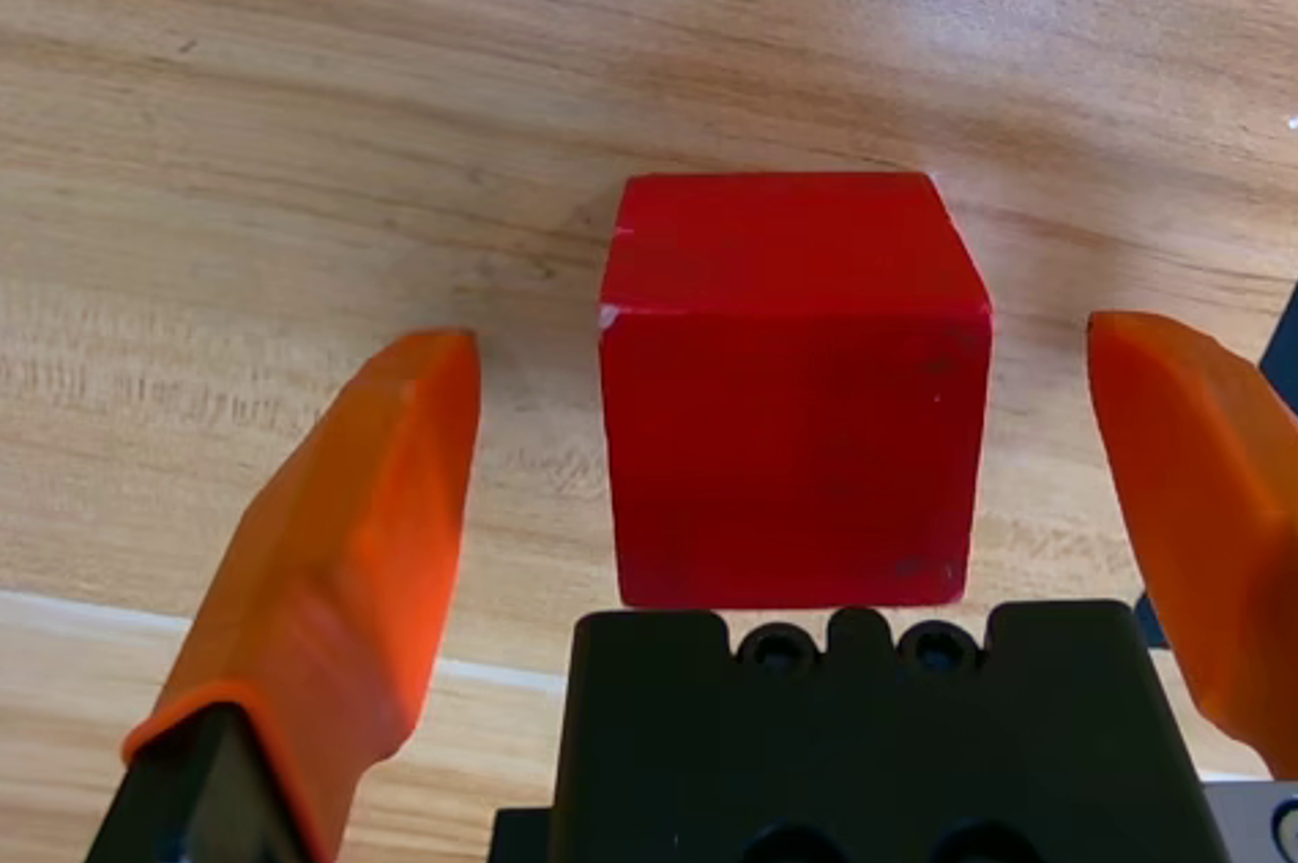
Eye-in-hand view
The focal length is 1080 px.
How broad is the red cube in mm? Roughly is fine. Just the number.
38
How far away does the red cube sit from the point where this was shot in mm? Roughly is fine. Just the number.
107
How much does the red cube measure along its longest side in mm? Roughly is fine. Just the number.
54
